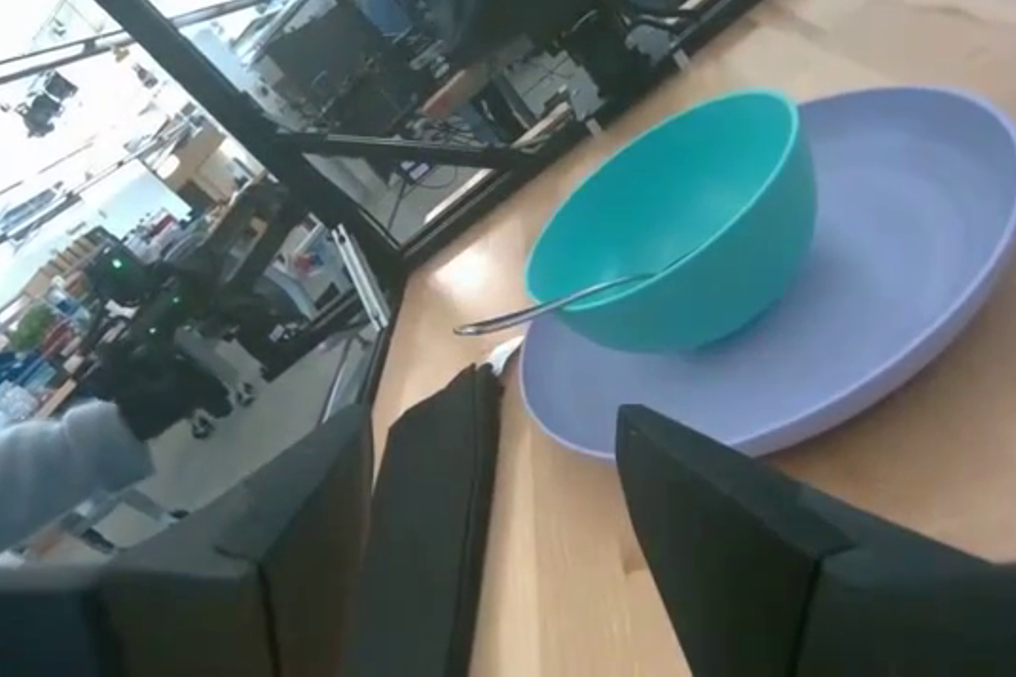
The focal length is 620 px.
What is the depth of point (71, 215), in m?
3.75
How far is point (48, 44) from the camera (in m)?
3.36
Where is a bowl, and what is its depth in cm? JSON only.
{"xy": [689, 220], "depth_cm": 35.6}
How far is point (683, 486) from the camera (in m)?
0.08
